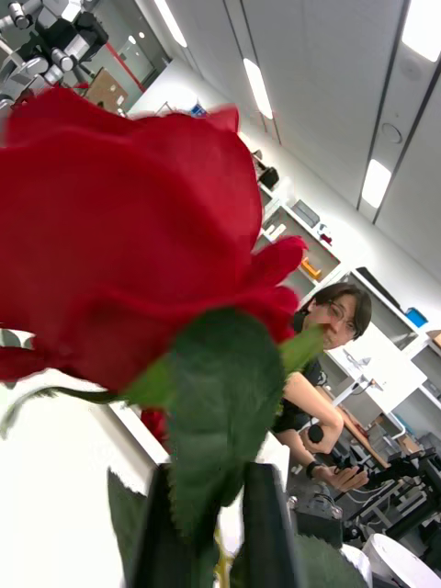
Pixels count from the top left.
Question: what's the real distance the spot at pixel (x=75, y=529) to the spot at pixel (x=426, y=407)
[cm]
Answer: I'd say 475.8cm.

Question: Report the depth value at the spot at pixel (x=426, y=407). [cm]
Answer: The spot at pixel (x=426, y=407) sits about 423.1cm away.

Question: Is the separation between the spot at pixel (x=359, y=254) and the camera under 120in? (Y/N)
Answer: N

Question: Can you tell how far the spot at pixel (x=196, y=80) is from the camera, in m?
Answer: It's about 5.591m away.

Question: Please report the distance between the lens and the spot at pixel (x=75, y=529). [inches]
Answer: The spot at pixel (x=75, y=529) sits about 16.3in away.

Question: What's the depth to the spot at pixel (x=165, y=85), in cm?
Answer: Roughly 554.8cm.

